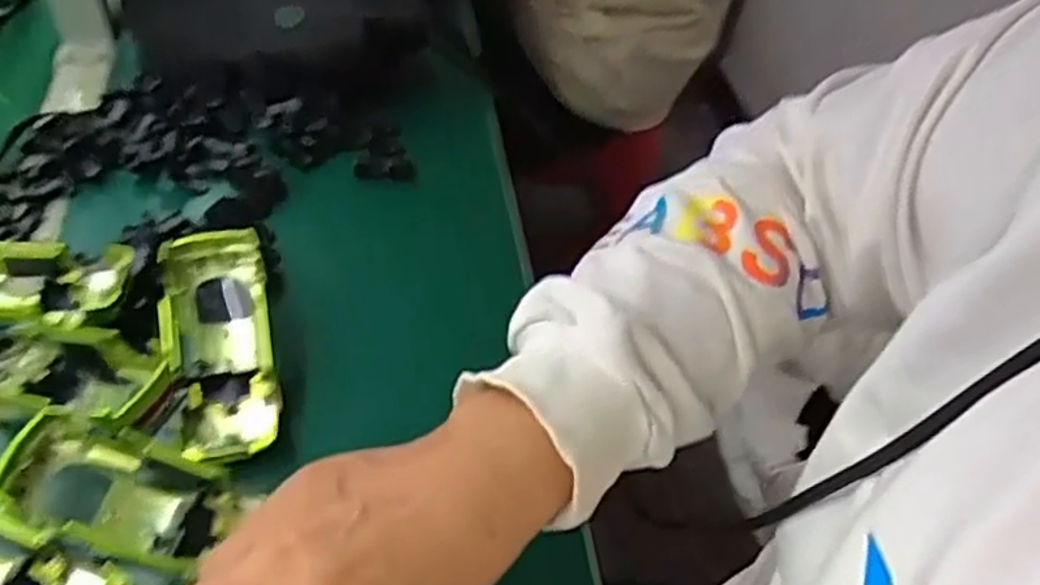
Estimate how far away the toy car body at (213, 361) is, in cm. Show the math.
Opposite edges: (210, 231), (225, 464)
Real size ≈ 12.3 cm
Apparent size = √((225 − 210)² + (464 − 231)²) = 233 px
Focal length ≈ 810 px
Distance = focal length × real size / apparent size = 810 × 12.3 / 233 = 42.8 cm
